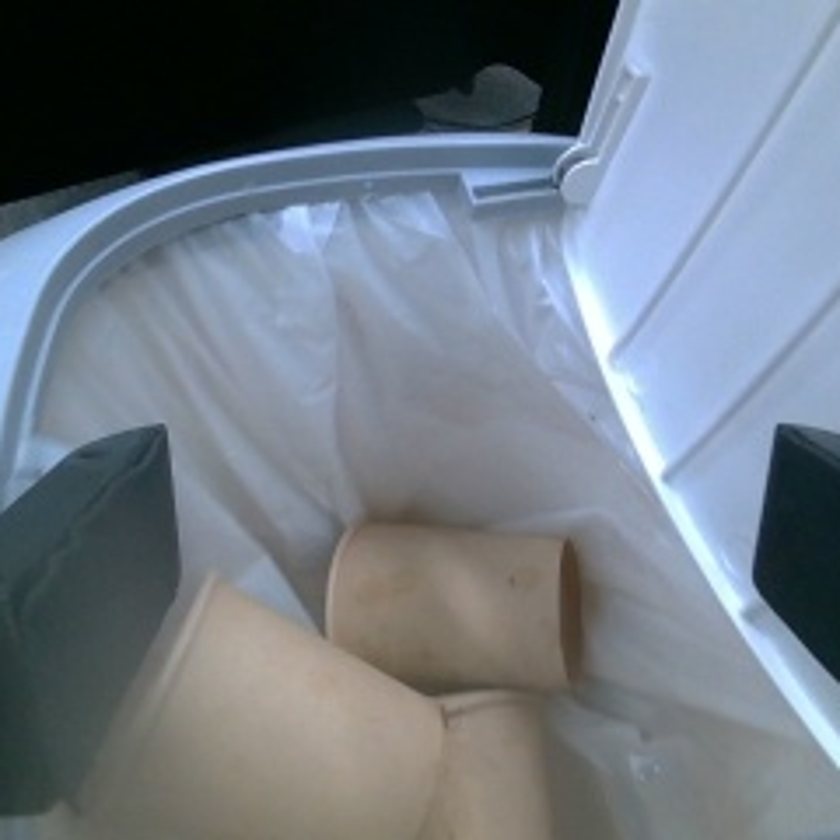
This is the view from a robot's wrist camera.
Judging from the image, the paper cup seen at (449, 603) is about 0.089 m long.
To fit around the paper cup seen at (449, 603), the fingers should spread 0.056 m.
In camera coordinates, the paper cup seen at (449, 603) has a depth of 0.266 m.
